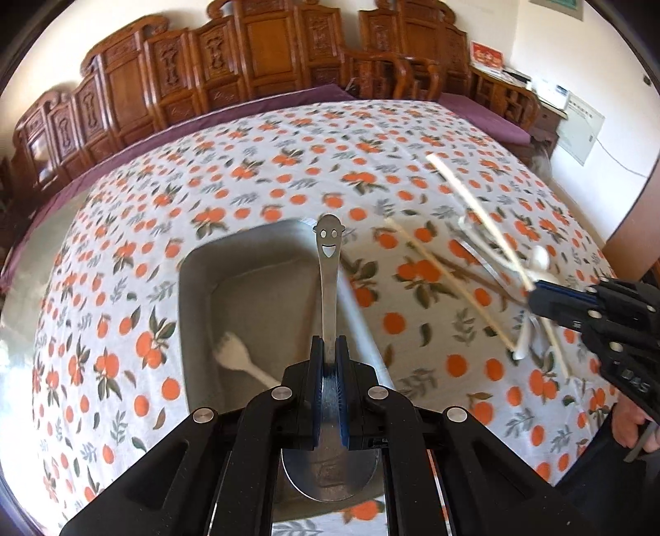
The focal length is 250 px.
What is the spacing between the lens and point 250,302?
8.80 inches

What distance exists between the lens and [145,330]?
0.208 m

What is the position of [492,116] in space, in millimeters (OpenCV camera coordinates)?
(775, -780, 831)

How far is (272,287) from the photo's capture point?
0.231 meters

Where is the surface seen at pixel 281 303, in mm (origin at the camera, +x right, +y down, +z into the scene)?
(-43, 20, 223)

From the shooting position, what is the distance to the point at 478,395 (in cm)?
17.2

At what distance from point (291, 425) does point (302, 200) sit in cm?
27.5

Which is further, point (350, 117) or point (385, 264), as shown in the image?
point (350, 117)

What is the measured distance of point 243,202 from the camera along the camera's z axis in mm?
305

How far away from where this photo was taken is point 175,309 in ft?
0.727

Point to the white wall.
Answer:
(586, 62)

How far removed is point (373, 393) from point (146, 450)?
0.220m

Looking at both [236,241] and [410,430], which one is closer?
[410,430]

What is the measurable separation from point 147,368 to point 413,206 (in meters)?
0.347

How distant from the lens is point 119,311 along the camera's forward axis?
0.717 feet

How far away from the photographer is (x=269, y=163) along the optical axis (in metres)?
0.356

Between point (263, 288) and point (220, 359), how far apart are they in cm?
7.9

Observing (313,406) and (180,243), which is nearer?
(313,406)
